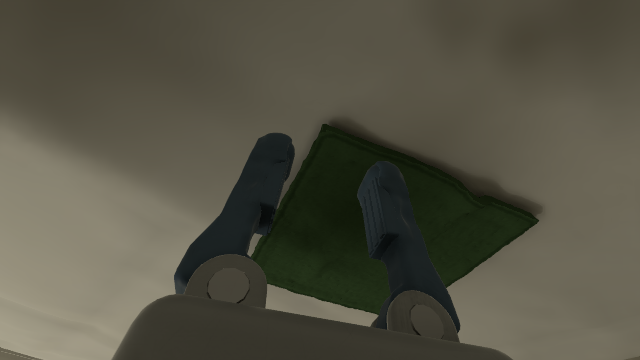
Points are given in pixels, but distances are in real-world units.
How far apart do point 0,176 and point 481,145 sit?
0.454 m

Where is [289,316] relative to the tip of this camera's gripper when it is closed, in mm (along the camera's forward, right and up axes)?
(-75, -9, -29)

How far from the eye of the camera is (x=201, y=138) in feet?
0.758

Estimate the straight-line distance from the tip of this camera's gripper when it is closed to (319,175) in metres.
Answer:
0.111

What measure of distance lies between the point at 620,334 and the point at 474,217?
0.395m

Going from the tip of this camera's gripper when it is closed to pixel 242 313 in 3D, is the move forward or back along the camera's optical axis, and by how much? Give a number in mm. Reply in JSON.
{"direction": "back", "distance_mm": 78}

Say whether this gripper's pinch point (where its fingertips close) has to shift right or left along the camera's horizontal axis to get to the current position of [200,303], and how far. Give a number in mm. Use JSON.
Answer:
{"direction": "left", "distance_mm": 23}

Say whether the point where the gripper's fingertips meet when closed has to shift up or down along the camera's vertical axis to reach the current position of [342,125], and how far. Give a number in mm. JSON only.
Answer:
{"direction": "up", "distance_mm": 39}

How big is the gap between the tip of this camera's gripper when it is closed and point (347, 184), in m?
0.118

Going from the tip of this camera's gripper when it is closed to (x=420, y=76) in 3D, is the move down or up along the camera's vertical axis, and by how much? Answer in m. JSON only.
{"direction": "up", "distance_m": 0.067}

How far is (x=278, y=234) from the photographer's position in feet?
0.930

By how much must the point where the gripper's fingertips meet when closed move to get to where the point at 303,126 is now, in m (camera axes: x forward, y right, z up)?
(0.097, -0.017, 0.039)

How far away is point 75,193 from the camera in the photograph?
28.3 centimetres

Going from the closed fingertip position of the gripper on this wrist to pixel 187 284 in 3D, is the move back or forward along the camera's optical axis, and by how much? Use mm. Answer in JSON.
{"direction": "back", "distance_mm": 63}

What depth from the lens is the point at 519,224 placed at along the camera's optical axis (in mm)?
255

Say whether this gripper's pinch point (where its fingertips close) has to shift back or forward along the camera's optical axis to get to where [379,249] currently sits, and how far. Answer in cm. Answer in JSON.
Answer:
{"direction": "back", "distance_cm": 2.6}

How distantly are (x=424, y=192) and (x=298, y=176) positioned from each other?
11.4 centimetres

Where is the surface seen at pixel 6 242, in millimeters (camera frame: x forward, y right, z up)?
(332, -386, -77)

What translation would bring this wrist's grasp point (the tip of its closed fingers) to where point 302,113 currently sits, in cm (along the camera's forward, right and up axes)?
(8.9, -1.7, 4.7)

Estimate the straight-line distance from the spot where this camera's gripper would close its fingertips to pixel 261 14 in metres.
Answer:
0.117
